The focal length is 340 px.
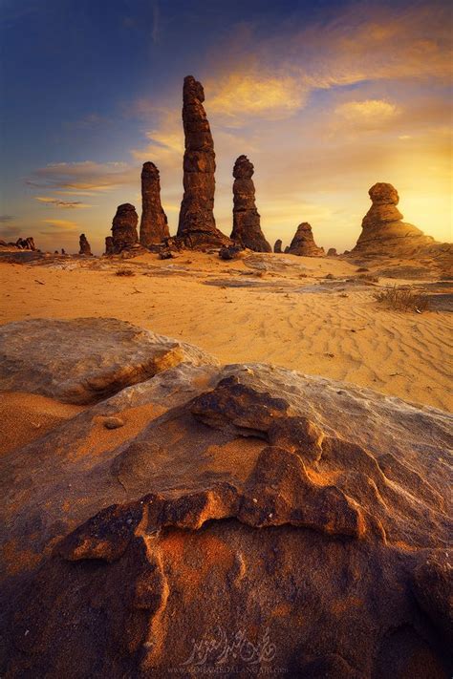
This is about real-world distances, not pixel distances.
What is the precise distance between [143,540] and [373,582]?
26.4 inches

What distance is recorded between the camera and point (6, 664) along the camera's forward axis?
851mm

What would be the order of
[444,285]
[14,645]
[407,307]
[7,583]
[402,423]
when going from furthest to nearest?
[444,285]
[407,307]
[402,423]
[7,583]
[14,645]

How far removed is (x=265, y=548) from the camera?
105cm

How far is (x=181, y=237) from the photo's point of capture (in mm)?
27984

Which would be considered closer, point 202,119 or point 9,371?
point 9,371

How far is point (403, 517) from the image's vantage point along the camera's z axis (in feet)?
3.90

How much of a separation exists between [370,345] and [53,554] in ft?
17.6

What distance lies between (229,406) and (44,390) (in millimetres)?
1672

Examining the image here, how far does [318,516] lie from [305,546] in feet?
0.32

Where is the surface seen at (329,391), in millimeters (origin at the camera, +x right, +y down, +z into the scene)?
(680, 342, 2229)

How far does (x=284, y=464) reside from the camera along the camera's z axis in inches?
49.8

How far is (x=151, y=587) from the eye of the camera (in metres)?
0.92

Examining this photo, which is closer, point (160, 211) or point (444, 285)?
point (444, 285)

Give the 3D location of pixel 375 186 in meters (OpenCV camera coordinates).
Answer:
(15.00, -15.44, 34.00)

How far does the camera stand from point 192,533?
3.58ft

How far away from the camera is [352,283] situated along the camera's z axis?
13.4 m

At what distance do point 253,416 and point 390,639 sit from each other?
0.93 m

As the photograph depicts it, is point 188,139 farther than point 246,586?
Yes

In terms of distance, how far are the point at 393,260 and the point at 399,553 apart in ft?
100

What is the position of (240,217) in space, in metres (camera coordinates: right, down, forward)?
(1.38, -12.18, 33.53)

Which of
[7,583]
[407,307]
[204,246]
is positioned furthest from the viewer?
[204,246]

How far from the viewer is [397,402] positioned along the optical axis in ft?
7.65
